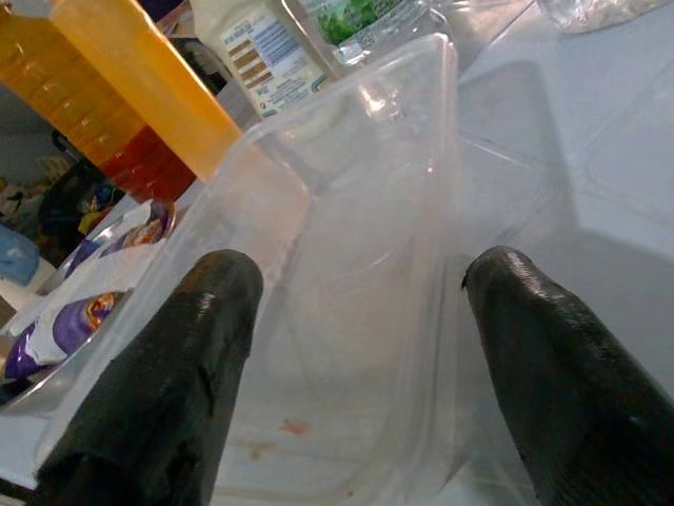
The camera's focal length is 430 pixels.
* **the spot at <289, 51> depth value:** 24.3 centimetres
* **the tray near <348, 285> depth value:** 15.8 centimetres
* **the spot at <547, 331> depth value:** 6.9 centimetres
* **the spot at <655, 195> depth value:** 11.3 centimetres
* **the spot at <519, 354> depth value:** 7.5 centimetres
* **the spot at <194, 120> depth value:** 30.1 centimetres
